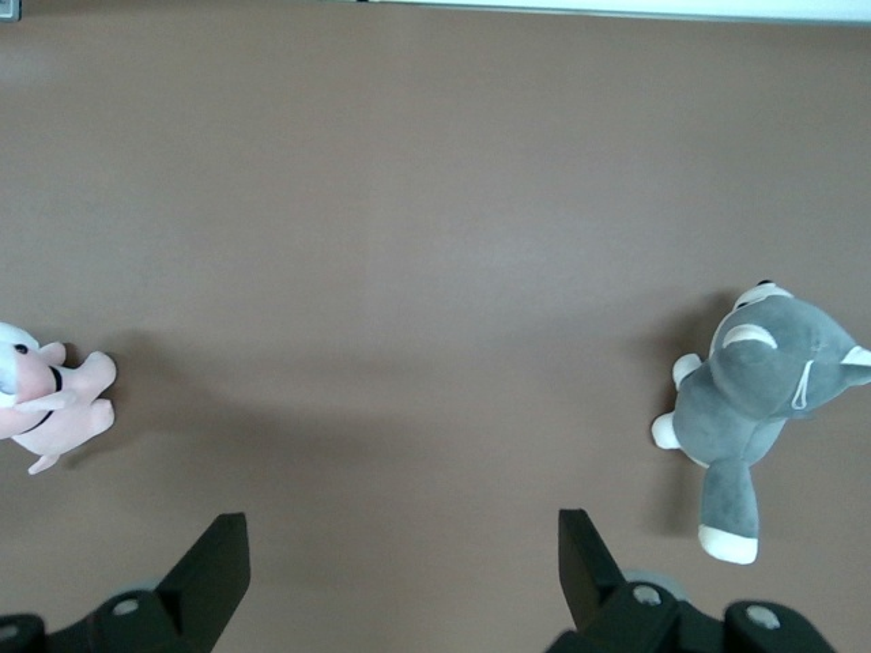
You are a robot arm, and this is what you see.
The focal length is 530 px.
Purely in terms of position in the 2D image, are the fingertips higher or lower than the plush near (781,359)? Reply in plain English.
The fingertips are lower in the 2D image.

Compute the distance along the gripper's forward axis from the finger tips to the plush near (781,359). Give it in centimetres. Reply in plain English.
The gripper's remaining advance to be level with the plush near (781,359) is 29.0 centimetres.

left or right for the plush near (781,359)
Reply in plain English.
Relative to the gripper, the plush near (781,359) is on the right.

